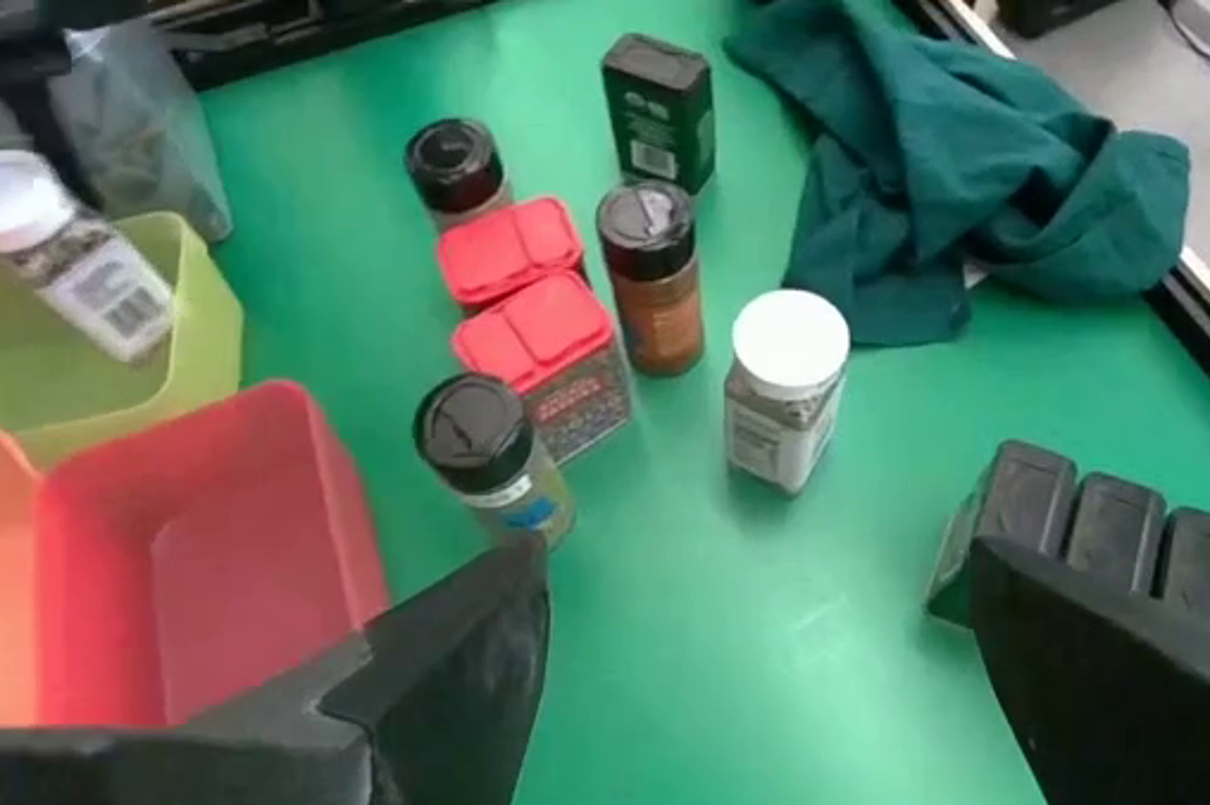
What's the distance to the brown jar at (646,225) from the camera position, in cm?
The camera is 34.1 centimetres from the brown jar at (646,225).
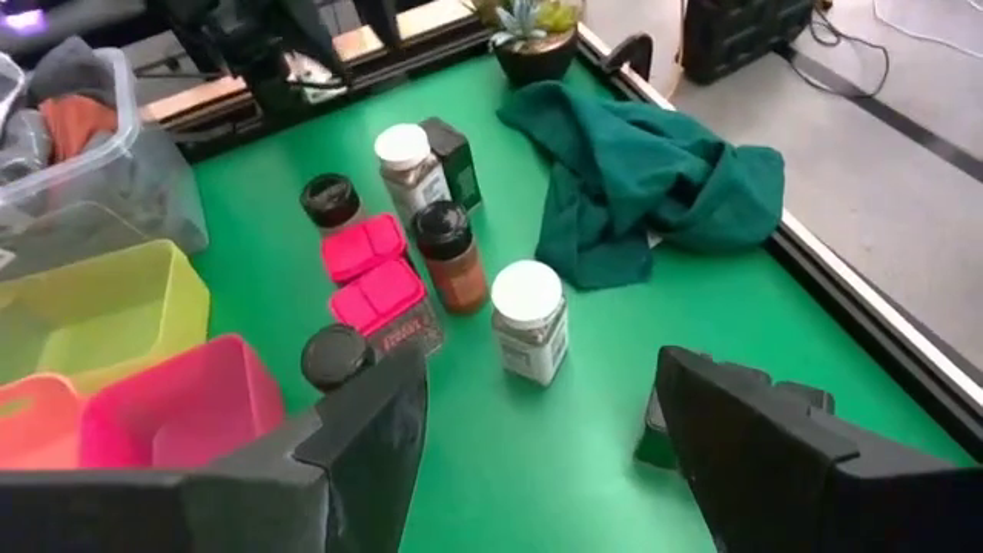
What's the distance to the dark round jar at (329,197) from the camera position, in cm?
The camera is 39.9 centimetres from the dark round jar at (329,197).
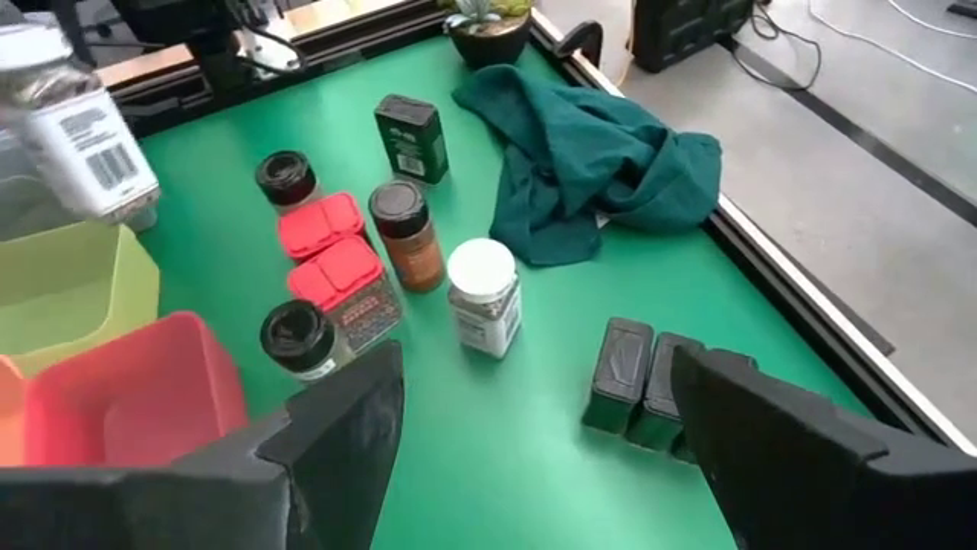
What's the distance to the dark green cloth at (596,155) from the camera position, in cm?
The camera is 44.4 centimetres from the dark green cloth at (596,155).
